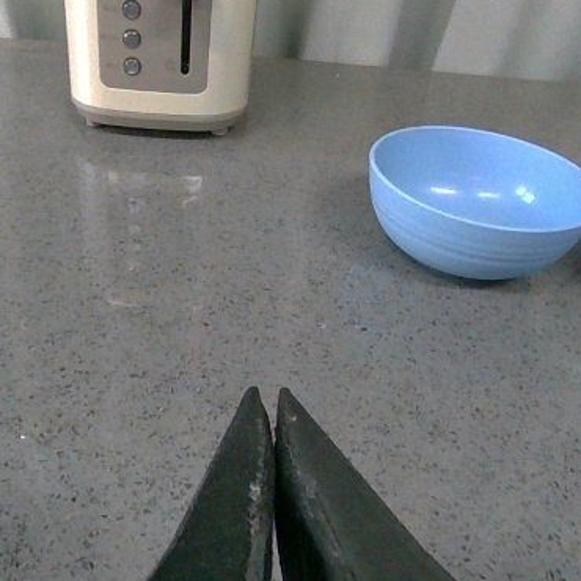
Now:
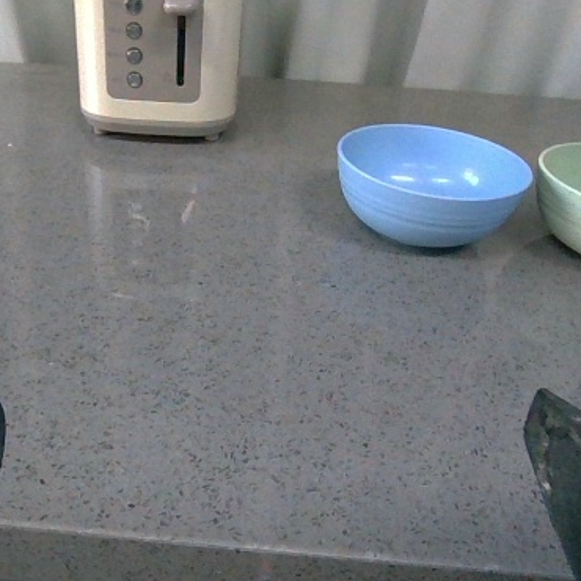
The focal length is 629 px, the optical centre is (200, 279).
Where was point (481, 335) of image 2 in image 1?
[544, 399]
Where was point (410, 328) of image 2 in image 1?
[458, 390]
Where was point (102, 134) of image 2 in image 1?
[95, 126]
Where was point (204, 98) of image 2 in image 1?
[212, 88]
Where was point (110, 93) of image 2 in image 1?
[104, 81]
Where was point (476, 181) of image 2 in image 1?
[531, 198]
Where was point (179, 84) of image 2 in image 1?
[184, 71]
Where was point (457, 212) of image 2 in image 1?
[516, 244]
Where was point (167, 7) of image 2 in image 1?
out of view
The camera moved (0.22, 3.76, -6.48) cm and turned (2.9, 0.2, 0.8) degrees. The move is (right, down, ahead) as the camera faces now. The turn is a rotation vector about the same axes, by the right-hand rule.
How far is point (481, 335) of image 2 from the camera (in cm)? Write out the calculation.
Same point in image 1: (544, 399)
Lens distortion: small
Without the rotation = (544, 399) rotated by (-2.9, -0.2, -0.8) degrees = (547, 427)
Parallax in y = 427 - 335 = 92 px
Pixels from centre = 427 - 279 = 148 px
Depth = (focal length * move down - pixels from centre * move ahead) / parallax = (629 * 3.76 - 148 * (-6.48)) / 92 = (2365.04 - (-959.04)) / 92 = 3324.08 / 92 = 36.1 cm
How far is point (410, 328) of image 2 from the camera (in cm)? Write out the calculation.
Same point in image 1: (458, 390)
Lens distortion: small
Without the rotation = (458, 390) rotated by (-2.9, -0.2, -0.8) degrees = (460, 419)
Parallax in y = 419 - 328 = 91 px
Pixels from centre = 419 - 279 = 140 px
Depth = (focal length * move down - pixels from centre * move ahead) / parallax = (629 * 3.76 - 140 * (-6.48)) / 91 = (2365.04 - (-907.2)) / 91 = 3272.24 / 91 = 36.0 cm
